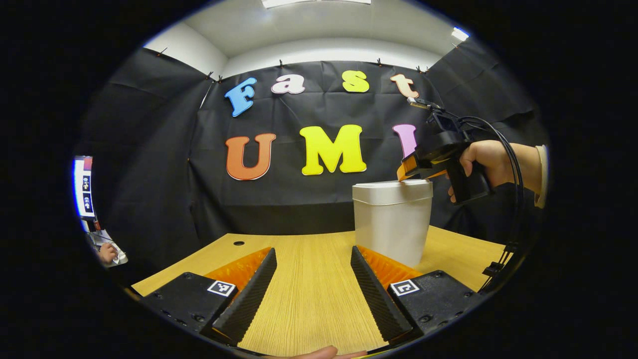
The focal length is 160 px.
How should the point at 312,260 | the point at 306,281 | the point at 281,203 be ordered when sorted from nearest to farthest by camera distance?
the point at 306,281
the point at 312,260
the point at 281,203

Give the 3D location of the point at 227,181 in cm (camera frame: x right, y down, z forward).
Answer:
(-47.0, -1.2, 73.7)

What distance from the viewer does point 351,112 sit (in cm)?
82.9

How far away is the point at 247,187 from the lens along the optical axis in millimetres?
745

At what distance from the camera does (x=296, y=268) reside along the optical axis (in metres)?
0.406

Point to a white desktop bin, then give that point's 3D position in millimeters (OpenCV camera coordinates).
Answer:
(393, 219), at (162, 88, 305)

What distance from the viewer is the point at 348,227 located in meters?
0.762

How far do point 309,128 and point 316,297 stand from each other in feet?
2.669

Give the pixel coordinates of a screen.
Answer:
[83,187]

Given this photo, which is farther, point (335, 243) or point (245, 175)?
point (245, 175)

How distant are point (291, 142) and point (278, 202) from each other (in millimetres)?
346

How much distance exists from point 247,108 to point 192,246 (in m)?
0.955

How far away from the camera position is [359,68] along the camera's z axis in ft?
2.848

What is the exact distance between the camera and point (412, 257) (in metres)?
0.316

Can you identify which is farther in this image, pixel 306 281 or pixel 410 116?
pixel 410 116

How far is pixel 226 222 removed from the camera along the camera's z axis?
0.728 m

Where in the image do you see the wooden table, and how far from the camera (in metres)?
(309,294), 0.278 metres

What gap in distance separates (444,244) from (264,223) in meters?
0.805

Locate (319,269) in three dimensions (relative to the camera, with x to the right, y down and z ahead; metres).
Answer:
(0.006, 0.283, 0.402)

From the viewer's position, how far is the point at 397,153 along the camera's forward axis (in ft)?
2.619
